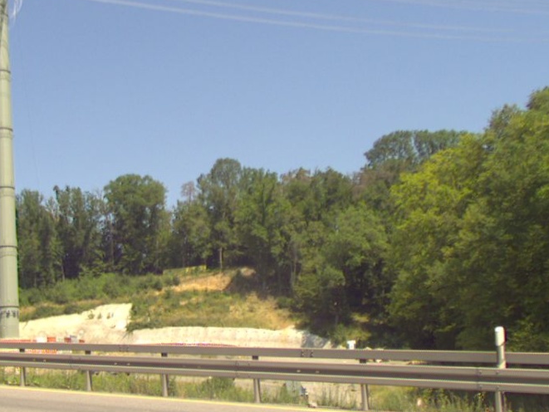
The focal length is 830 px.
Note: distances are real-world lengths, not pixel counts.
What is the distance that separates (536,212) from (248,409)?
50164 mm

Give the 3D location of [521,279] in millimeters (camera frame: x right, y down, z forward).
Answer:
(19005, 5842, 69521)

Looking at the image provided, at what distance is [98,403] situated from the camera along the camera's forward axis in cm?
1354

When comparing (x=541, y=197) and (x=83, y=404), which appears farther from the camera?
(x=541, y=197)

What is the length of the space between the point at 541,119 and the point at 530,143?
1987mm

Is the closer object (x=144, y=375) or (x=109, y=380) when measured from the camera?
(x=144, y=375)

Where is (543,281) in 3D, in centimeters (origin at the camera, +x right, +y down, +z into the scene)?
(1735, 502, 5844)

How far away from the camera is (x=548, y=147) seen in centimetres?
5766

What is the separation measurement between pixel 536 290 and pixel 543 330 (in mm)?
2670

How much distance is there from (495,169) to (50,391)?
56818 mm

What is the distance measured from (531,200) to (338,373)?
52040mm

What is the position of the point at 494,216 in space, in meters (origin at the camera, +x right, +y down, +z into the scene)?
(14.99, 0.94, 61.91)

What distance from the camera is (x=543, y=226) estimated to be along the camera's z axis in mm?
60221

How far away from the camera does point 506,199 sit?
6445cm

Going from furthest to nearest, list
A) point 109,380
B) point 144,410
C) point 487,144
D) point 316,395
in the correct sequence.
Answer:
point 487,144, point 109,380, point 316,395, point 144,410

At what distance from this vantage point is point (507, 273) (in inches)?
2417

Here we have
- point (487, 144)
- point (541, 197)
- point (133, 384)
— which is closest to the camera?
point (133, 384)

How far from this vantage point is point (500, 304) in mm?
60735

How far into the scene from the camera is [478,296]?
223ft

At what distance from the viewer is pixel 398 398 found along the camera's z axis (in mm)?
13532

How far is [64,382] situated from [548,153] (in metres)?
48.5

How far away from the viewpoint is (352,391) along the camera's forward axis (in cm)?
1413

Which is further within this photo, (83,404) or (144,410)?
(83,404)
